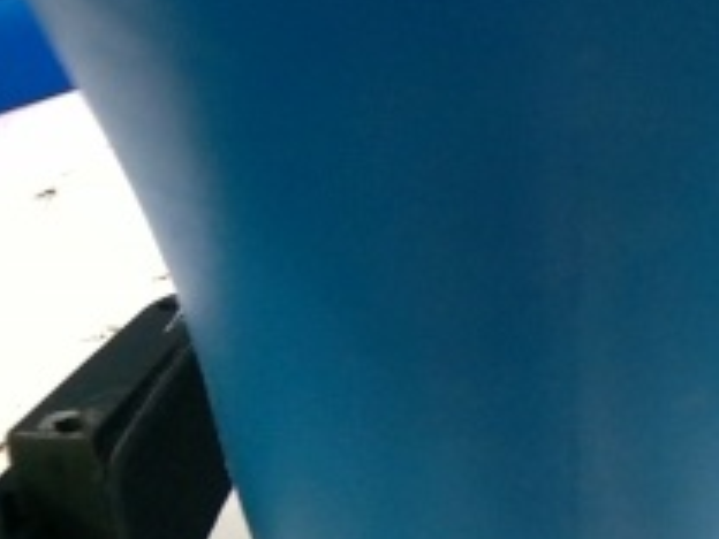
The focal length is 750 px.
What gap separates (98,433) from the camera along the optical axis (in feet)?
0.23

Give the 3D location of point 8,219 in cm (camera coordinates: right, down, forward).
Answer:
(-11.9, -1.7, 27.7)

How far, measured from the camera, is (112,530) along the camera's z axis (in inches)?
2.74

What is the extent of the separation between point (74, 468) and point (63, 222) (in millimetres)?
216

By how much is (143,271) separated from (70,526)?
0.568 ft

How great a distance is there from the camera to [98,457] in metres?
0.07

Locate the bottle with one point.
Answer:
[509, 295]

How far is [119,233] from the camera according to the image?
257 millimetres

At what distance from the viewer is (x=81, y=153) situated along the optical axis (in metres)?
0.31

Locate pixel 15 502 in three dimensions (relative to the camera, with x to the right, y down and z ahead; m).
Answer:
(-0.030, 0.021, 0.071)

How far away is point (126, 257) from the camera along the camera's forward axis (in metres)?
0.25

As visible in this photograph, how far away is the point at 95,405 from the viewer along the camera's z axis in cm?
7.3

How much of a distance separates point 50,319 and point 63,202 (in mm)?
65

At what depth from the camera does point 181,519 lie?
80 millimetres
